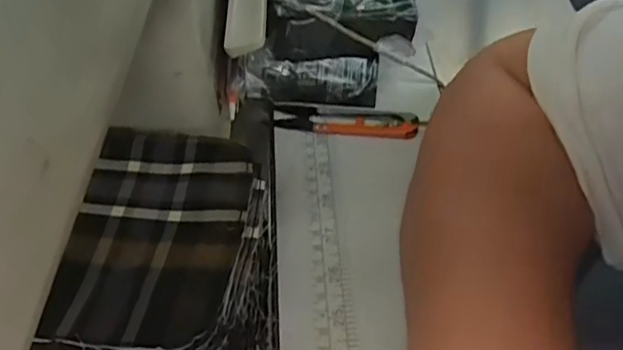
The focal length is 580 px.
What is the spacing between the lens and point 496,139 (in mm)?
257

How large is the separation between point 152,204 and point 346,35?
0.155m

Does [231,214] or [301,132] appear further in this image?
[301,132]

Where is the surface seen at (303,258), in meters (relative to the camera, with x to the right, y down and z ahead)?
(-0.004, 0.046, 0.319)

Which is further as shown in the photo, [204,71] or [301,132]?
[301,132]

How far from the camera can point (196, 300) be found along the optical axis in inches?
9.94

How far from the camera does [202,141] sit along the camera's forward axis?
300 mm

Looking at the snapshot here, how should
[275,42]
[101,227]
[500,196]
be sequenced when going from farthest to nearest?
[275,42], [101,227], [500,196]

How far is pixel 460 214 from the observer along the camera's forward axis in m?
0.261

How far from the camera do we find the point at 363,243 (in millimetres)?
317

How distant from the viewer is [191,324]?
0.243 m

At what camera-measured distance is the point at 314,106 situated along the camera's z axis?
38.2 cm

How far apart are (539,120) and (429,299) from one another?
0.298 ft

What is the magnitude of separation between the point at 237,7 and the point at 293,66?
5.3cm

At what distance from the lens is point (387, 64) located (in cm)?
37.4

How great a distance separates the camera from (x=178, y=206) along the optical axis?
0.284m

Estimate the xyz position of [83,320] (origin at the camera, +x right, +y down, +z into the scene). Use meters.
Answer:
(-0.097, 0.062, 0.247)

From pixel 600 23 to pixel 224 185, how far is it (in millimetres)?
204

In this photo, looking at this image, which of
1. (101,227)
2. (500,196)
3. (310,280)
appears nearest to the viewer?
(500,196)

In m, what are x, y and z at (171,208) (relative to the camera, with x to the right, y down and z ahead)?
(-0.069, 0.016, 0.285)

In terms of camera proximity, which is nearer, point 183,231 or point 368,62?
point 183,231

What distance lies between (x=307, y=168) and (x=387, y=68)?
0.086 m

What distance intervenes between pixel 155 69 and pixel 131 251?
0.312ft
